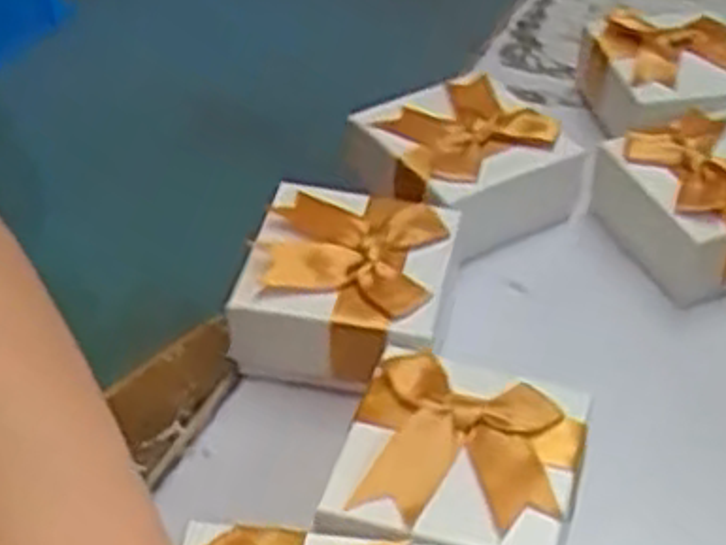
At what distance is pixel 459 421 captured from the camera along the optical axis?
0.35m

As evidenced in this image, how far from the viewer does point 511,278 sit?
46.7 centimetres

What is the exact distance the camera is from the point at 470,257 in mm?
474

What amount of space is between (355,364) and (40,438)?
0.15 meters

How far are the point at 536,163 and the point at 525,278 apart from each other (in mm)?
46

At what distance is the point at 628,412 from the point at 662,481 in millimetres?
31

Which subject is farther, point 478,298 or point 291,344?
point 478,298

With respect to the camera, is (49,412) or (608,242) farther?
(608,242)

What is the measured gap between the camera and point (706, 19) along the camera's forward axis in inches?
20.68

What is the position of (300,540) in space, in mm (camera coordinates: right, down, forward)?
(-17, 75, 329)

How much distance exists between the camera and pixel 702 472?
0.40 m

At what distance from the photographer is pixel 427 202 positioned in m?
0.44

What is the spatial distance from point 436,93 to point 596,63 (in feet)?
0.35

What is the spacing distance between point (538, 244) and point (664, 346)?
7.1 centimetres

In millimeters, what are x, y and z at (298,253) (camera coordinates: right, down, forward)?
(-22, -7, 413)

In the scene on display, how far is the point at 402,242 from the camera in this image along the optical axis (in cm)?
41.6

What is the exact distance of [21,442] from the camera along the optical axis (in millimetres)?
268

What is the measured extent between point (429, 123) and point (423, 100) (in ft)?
0.07

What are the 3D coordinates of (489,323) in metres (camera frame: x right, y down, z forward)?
(0.050, 0.020, 0.460)

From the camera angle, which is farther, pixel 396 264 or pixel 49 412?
pixel 396 264

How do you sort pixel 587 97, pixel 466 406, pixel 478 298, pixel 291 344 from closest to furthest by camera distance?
pixel 466 406
pixel 291 344
pixel 478 298
pixel 587 97

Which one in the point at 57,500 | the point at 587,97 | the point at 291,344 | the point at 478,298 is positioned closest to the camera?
the point at 57,500

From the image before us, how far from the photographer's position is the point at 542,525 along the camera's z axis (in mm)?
332
